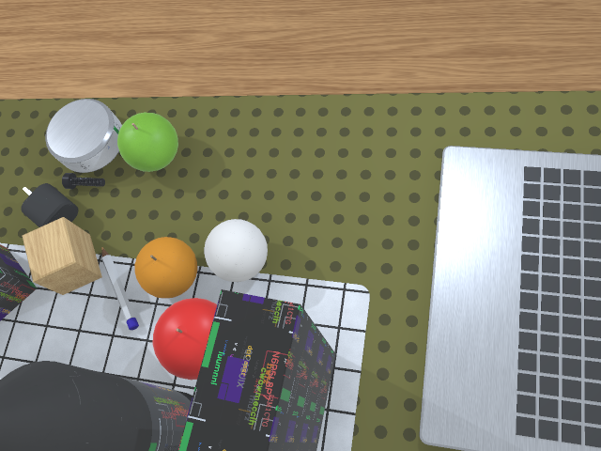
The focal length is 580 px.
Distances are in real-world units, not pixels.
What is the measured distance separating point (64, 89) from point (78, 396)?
1.394 metres

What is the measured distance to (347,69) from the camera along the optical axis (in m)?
1.446

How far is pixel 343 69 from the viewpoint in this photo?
1.448 metres

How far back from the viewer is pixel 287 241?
0.627m

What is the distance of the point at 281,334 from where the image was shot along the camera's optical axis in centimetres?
36.6

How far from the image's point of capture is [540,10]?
1.417m

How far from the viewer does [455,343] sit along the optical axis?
551 mm

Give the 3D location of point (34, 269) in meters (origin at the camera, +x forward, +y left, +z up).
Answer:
(0.595, 0.272, -0.045)

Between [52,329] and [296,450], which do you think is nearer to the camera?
[296,450]

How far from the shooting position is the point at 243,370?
362 millimetres

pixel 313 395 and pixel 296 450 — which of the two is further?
pixel 313 395

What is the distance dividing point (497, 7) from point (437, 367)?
1175mm

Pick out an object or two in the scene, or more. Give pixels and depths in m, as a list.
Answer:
- ball (236, 250): 0.565 m
- plug (47, 205): 0.648 m
- block (61, 256): 0.595 m
- bolt (73, 180): 0.680 m

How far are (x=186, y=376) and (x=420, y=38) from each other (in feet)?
3.797

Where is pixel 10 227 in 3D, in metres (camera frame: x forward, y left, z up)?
(0.688, 0.342, -0.003)

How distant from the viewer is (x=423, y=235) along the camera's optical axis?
605mm

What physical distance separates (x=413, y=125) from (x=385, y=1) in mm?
972
